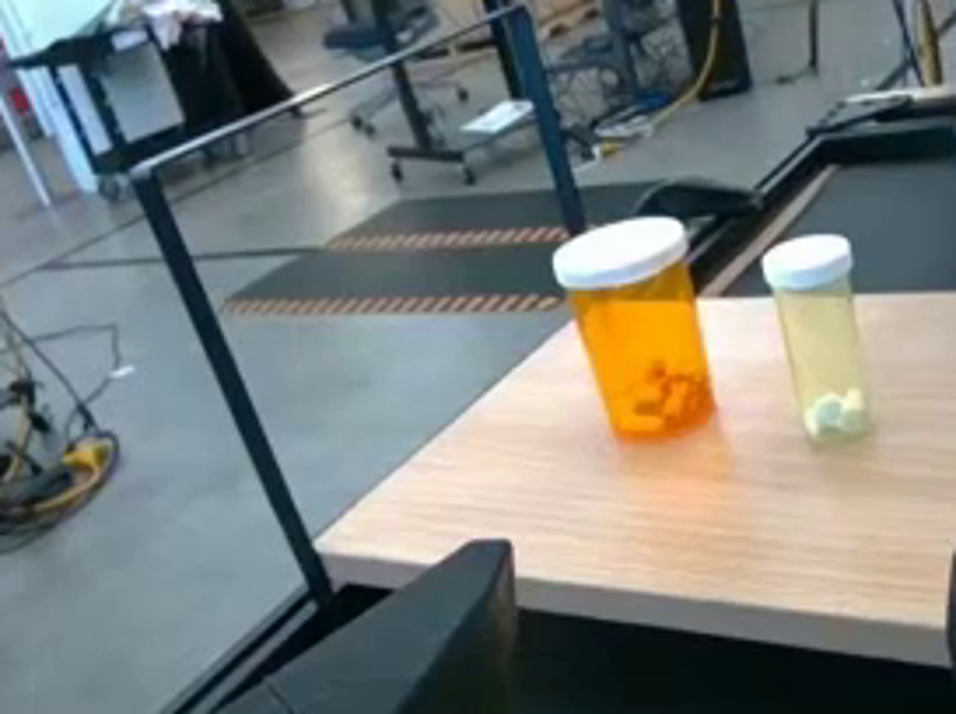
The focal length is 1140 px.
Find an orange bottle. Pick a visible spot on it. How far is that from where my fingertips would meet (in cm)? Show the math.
Where the fingertips would meet: pixel (738, 591), depth: about 11.0 cm
Orange bottle: pixel (632, 330), depth: about 37.7 cm
Ahead = object depth - fingertip depth = 37.7 - 11.0 = 26.7 cm
Right of the fingertips: about -1.1 cm
Down from the fingertips: about -4.0 cm
Straight-line distance = sqrt(ahead^2 + right^2 + down^2) = sqrt(26.7^2 + (-1.1)^2 + (-4.0)^2) = 27.0 cm
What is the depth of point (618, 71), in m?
3.431
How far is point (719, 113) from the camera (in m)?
3.287
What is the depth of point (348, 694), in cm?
7.3
